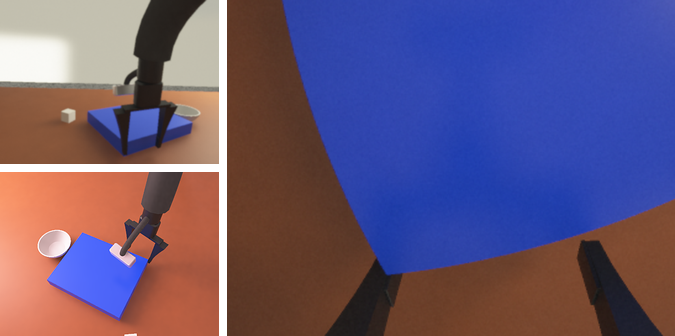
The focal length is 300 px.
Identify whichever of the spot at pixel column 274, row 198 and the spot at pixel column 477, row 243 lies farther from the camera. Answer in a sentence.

Measured from the camera, the farther of the spot at pixel column 274, row 198 and the spot at pixel column 477, row 243 is the spot at pixel column 274, row 198.

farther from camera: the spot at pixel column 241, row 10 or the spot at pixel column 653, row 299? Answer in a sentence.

As for the spot at pixel column 241, row 10 and the spot at pixel column 653, row 299, the farther away is the spot at pixel column 653, row 299.

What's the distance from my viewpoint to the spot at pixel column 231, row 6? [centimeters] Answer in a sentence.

The spot at pixel column 231, row 6 is at a depth of 9.4 centimetres.

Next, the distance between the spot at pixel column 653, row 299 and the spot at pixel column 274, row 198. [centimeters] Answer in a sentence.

The estimated distance from the spot at pixel column 274, row 198 to the spot at pixel column 653, row 299 is 21.6 centimetres.

